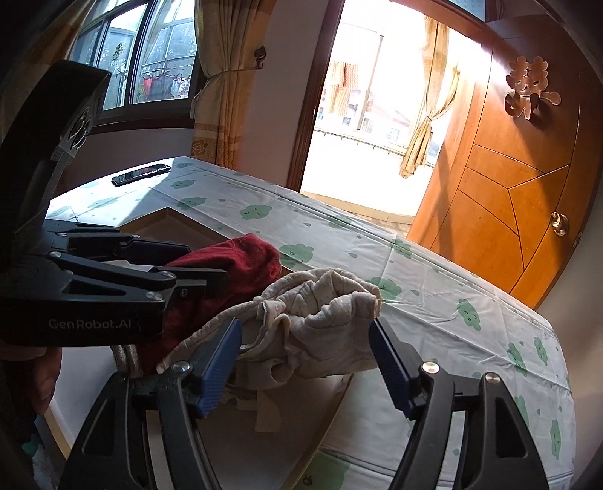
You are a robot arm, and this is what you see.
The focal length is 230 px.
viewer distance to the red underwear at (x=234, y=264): 15 centimetres
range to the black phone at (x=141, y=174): 42 centimetres
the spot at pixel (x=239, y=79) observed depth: 72 centimetres
